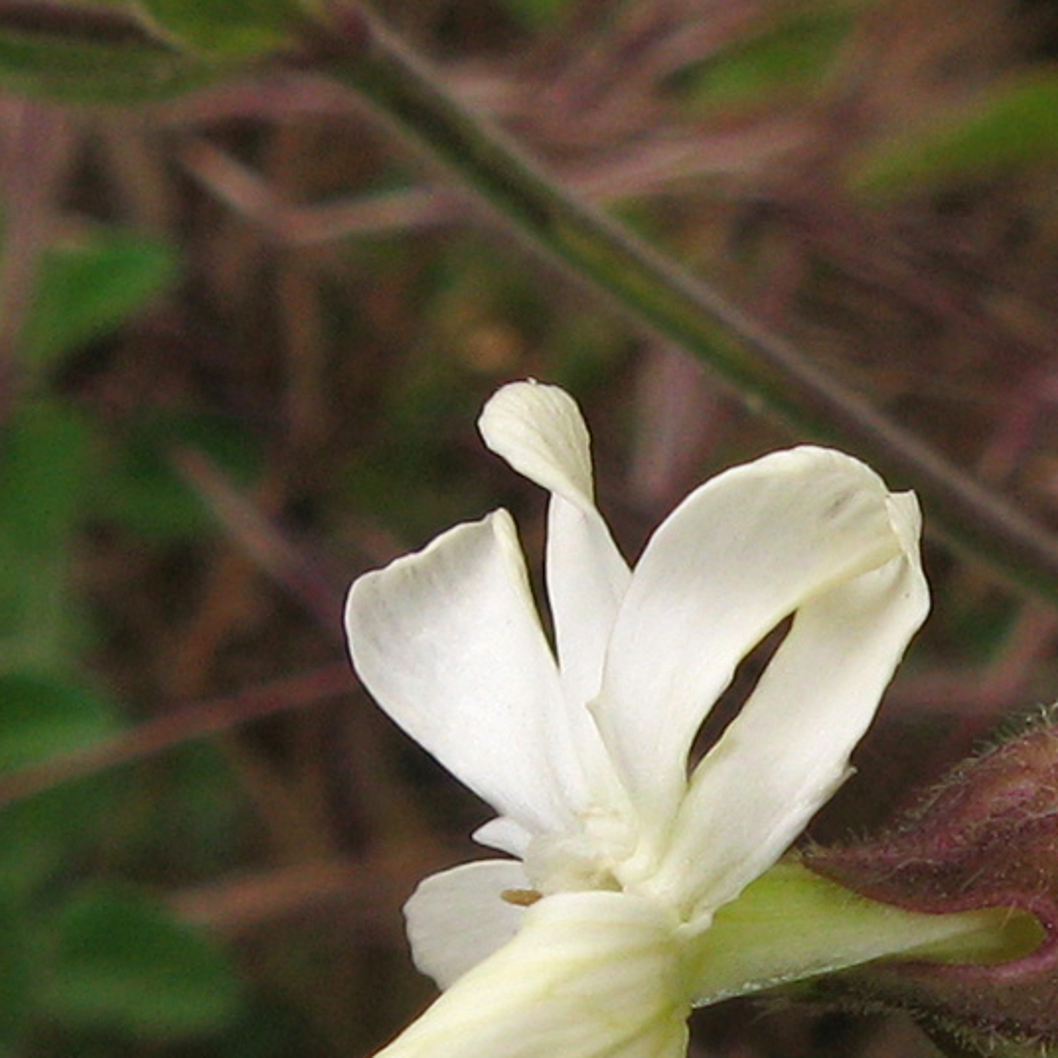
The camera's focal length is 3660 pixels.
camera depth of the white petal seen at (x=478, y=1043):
11 centimetres
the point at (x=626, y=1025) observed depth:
11 centimetres
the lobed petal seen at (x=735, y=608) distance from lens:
12 centimetres
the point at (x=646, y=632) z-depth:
12 centimetres
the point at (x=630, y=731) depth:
12 centimetres
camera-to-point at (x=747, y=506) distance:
12 centimetres
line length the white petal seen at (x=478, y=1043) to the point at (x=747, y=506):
2 centimetres
